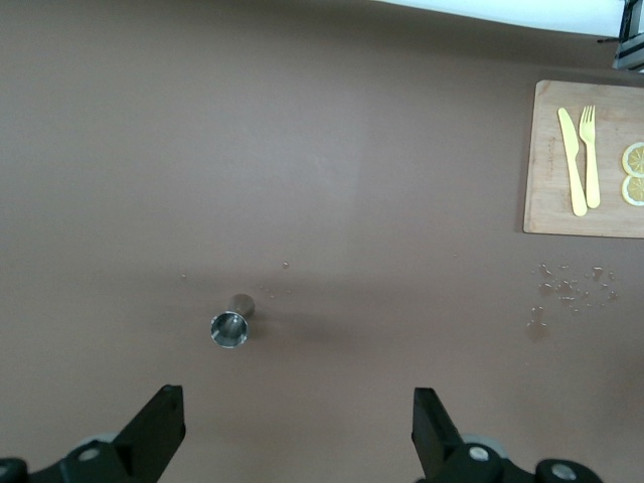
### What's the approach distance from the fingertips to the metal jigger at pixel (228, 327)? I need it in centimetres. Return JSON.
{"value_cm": 36.5}

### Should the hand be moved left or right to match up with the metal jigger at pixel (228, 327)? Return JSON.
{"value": "left"}

